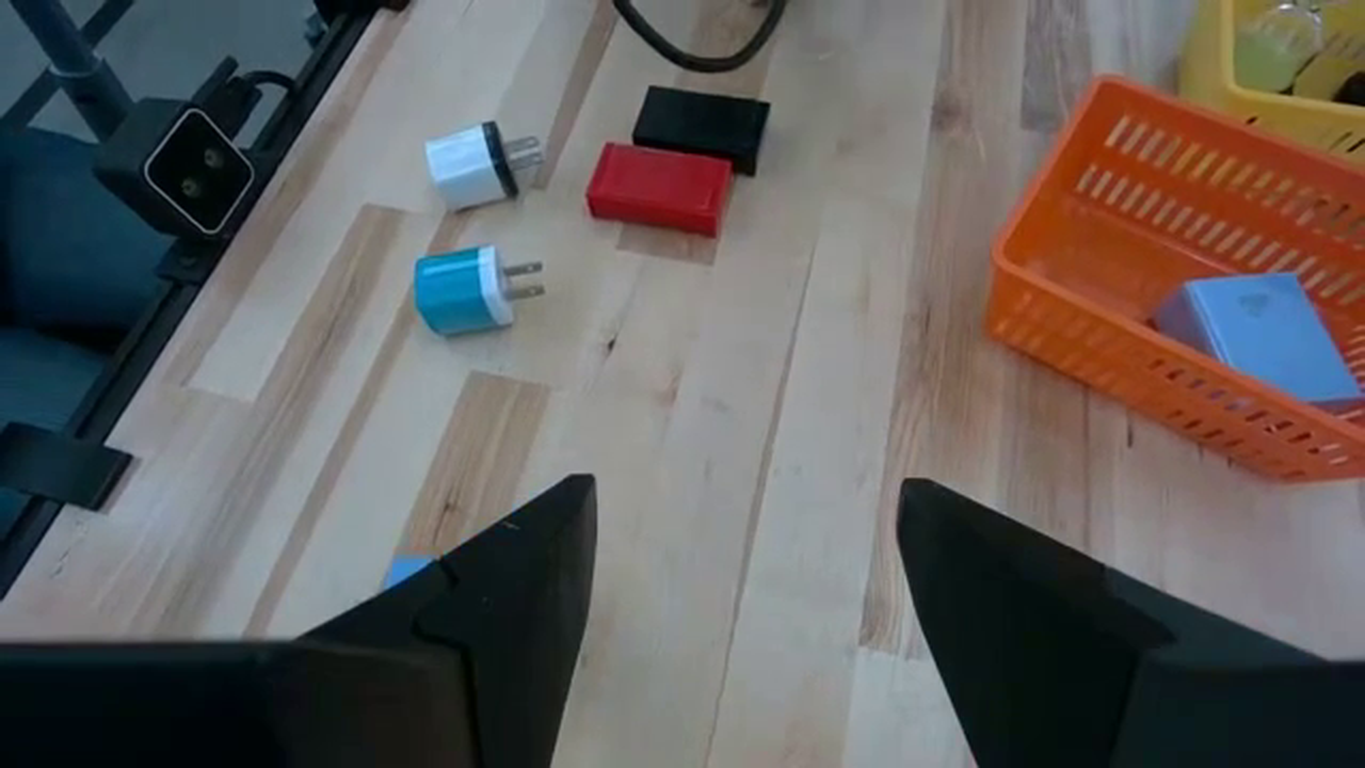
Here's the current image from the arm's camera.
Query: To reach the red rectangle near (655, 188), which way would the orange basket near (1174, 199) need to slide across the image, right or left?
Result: Left
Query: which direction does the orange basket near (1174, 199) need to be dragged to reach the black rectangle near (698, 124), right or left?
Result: Left
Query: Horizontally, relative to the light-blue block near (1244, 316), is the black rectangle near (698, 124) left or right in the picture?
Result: Left
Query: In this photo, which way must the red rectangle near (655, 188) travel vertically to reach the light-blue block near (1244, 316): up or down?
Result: Down
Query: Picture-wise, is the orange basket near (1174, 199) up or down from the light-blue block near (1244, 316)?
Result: Up
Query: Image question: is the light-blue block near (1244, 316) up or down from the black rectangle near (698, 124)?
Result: Down
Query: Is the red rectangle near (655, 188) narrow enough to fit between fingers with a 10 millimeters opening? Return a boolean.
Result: False
